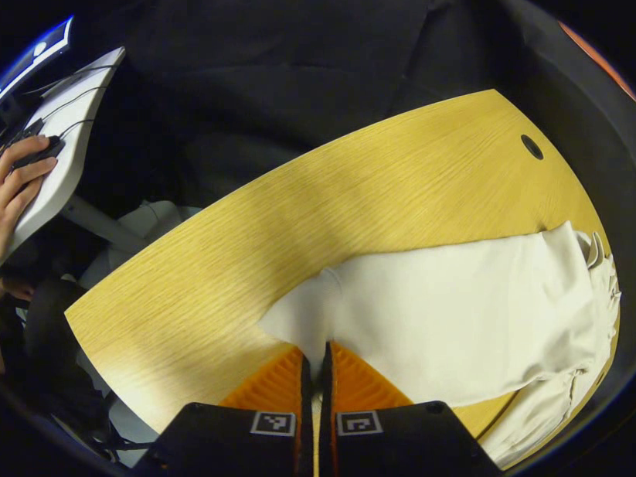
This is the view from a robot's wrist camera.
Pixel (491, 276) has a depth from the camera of 17.3 centimeters.
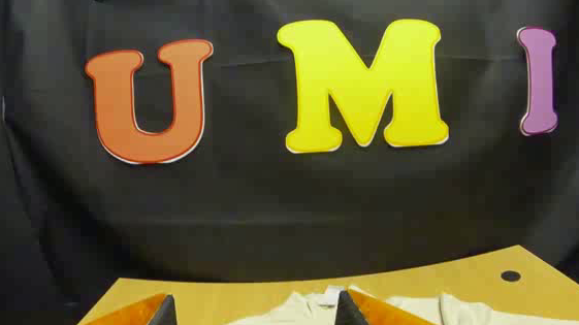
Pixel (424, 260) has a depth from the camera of 69.3 centimeters.
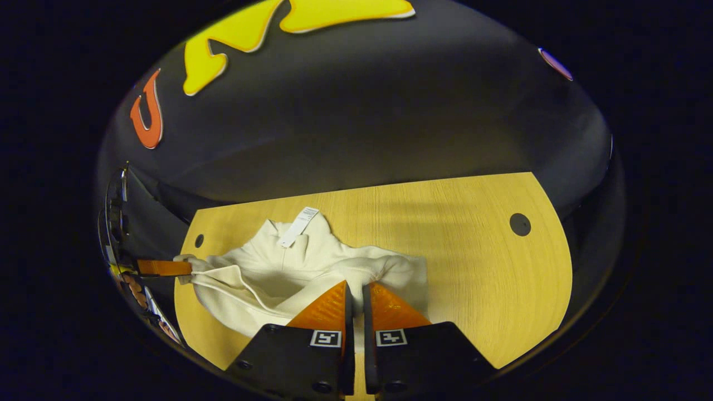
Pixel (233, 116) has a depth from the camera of 21.7 centimeters.
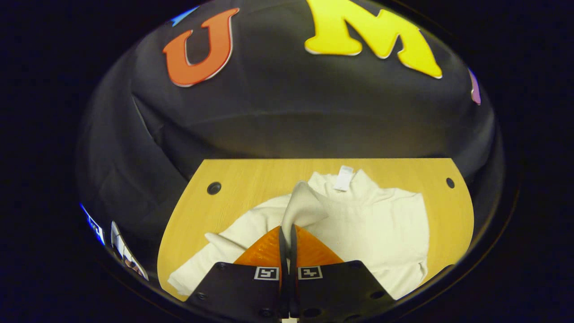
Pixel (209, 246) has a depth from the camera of 25.1 centimeters.
